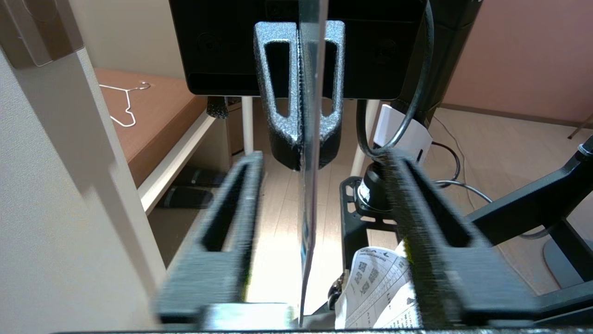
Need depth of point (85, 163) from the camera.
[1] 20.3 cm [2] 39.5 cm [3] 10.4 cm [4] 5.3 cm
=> [2] 39.5 cm
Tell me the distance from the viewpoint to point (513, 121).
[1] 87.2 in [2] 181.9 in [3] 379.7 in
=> [1] 87.2 in
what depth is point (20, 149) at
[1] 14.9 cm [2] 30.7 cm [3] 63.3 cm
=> [2] 30.7 cm
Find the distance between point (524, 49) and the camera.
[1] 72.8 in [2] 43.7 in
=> [1] 72.8 in
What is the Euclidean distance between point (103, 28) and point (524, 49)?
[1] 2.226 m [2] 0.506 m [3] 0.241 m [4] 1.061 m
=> [1] 2.226 m
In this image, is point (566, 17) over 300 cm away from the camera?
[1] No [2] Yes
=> [1] No
